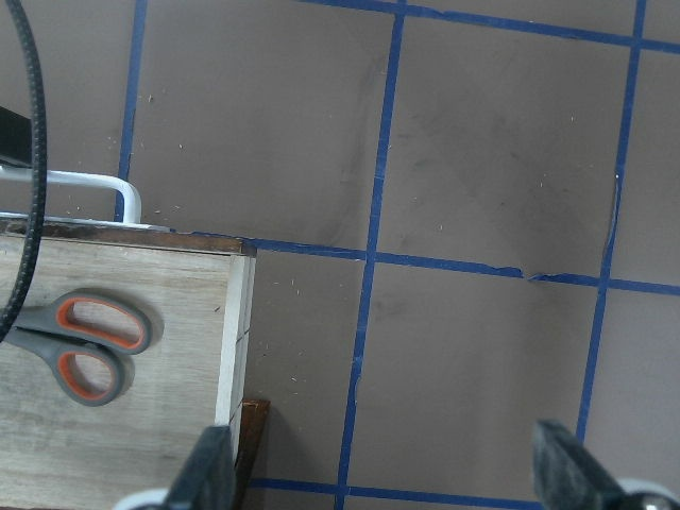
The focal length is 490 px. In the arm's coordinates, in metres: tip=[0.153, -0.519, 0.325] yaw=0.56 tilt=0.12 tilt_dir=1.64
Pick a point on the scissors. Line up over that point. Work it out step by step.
Scissors: pixel (48, 329)
Spot straight below the gripper: (339, 315)
Gap right in the picture ≈ -0.212 m
Gap up in the picture ≈ 0.012 m (measured in the arm's xy plane; from this camera angle, the point appears below the landing spot)
Picture right, in the arm's axes = (cos(yaw), sin(yaw)) = (cos(0.56), sin(0.56)) = (0.847, 0.531)
Picture up, in the arm's axes = (-sin(yaw), cos(yaw)) = (-0.531, 0.847)
Move = gap right × picture right + gap up × picture up = -0.212 × (0.847, 0.531) + 0.012 × (-0.531, 0.847) = (-0.186, -0.102) m
Target = tip + move = (0.153, -0.519) + (-0.186, -0.102) = (-0.033, -0.621) m
Distance to move = √((-0.186)² + (-0.102)²) = 0.212 m
Lined up to begin with (within 0.02 m)? 0.212 ≥ 0.02, so no
